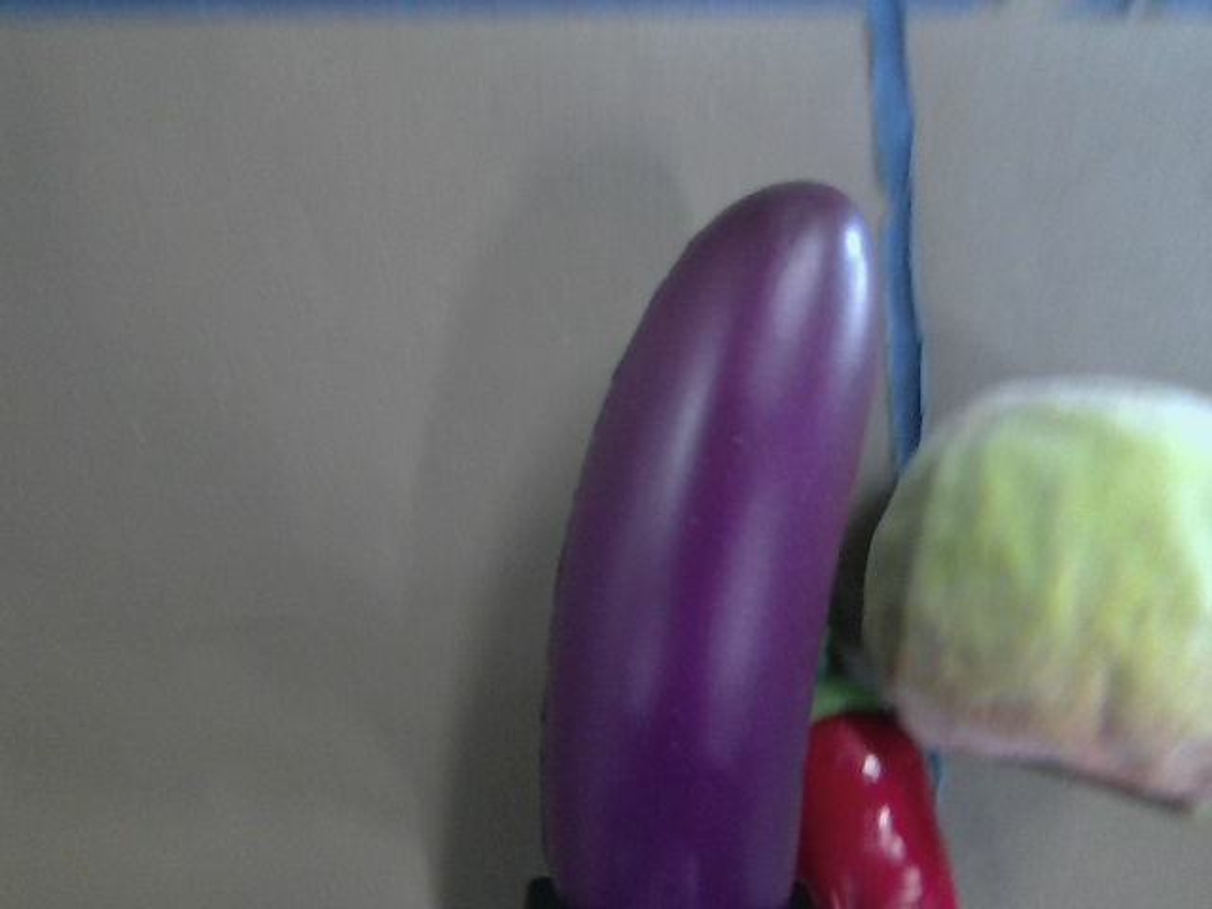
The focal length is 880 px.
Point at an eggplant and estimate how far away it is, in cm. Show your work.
Location: (722, 463)
Edges: (569, 526), (833, 568)
Size in pixels = √((833 − 569)² + (568 − 526)²) = 267 px
True size ≈ 3.9 cm
Distance = focal length × true size ÷ size in pixels = 880 × 3.9 ÷ 267 = 12.9 cm
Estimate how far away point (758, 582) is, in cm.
11.9
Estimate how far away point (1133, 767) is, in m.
0.133
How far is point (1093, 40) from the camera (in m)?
0.198
